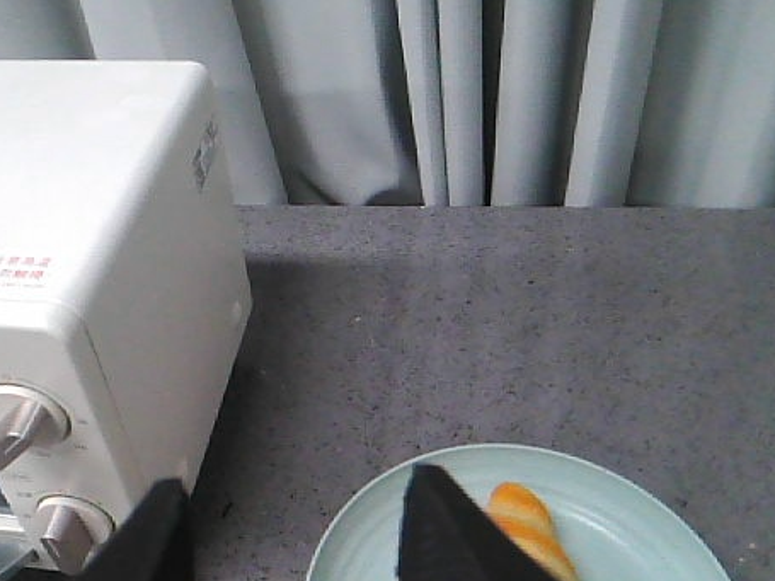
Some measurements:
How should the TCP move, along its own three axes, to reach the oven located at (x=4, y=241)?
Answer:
Left 0.118 m, down 0.024 m and forward 0.233 m.
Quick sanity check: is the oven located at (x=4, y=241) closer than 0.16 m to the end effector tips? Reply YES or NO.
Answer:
NO.
